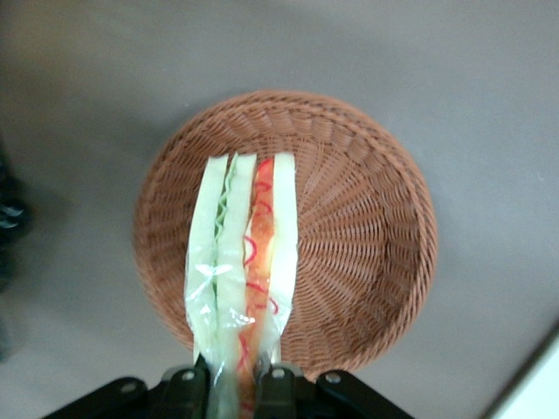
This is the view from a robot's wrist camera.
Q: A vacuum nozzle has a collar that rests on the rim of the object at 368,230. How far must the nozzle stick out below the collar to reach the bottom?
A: 4cm
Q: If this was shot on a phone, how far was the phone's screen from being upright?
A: 77°
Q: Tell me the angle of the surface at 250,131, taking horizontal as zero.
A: 57°
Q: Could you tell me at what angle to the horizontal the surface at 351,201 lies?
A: 5°
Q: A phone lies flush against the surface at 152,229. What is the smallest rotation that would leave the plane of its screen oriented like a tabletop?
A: 56°
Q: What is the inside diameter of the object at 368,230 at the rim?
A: 27cm
